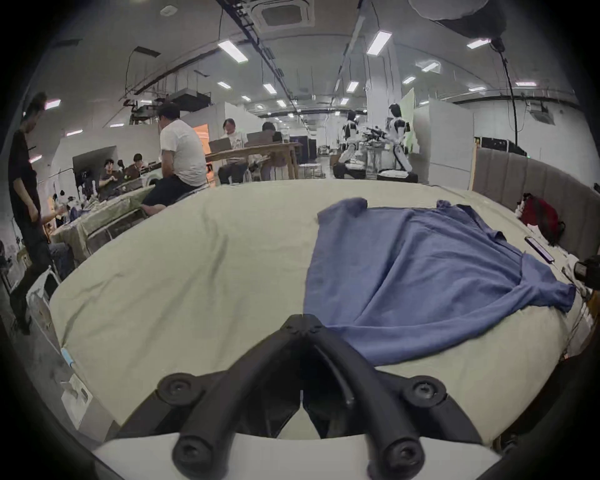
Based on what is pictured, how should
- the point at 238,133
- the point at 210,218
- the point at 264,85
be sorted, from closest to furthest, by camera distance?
1. the point at 210,218
2. the point at 238,133
3. the point at 264,85

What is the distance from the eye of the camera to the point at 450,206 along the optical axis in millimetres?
447

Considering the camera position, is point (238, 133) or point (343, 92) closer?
point (238, 133)

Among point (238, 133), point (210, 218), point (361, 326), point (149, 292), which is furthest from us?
point (238, 133)

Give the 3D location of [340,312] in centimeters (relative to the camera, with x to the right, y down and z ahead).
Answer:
(4.7, 8.4, 19.4)

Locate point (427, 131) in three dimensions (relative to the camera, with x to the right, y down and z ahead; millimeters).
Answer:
(2243, -1941, 2237)

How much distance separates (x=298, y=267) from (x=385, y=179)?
296.0cm

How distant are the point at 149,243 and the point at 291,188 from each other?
2.046 ft

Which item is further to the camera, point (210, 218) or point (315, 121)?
point (315, 121)

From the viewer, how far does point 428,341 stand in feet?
0.430

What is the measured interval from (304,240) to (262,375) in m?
0.305

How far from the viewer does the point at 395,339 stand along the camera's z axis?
0.145 metres

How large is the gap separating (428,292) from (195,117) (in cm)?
811.4

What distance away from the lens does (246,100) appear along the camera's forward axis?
5975mm

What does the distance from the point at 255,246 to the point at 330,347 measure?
296 millimetres

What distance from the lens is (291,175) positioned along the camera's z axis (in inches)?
71.15

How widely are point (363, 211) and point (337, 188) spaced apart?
355 millimetres

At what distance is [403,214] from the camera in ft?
1.367

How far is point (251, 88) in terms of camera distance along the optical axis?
17.209 ft

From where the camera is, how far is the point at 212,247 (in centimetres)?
35.5

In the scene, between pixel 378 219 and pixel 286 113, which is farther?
pixel 286 113

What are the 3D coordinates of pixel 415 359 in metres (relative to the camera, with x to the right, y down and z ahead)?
(0.115, 0.119, 0.127)

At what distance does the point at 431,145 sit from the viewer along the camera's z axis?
2215 mm
